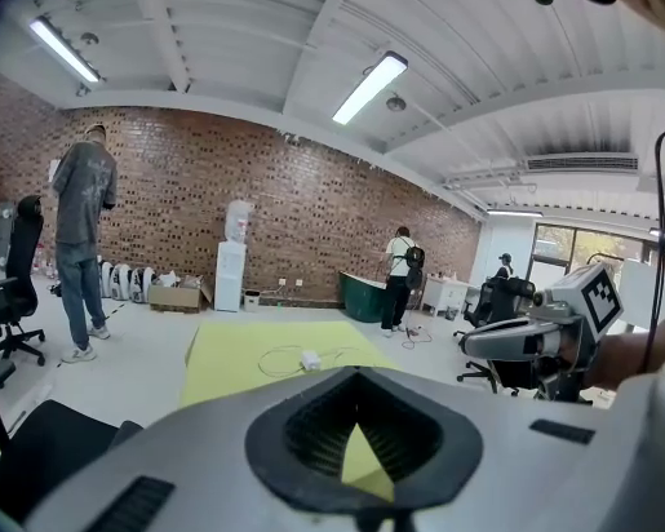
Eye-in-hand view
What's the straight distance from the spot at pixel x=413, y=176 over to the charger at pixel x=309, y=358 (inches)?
Estimated: 145.5 in.
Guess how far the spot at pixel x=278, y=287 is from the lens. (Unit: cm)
It's about 275.7 cm away.
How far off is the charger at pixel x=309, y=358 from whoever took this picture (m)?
Close to 0.523 m.
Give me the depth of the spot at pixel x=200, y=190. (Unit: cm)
Around 216.5 cm.
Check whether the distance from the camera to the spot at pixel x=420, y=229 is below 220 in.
yes
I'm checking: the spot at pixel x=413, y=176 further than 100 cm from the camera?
yes
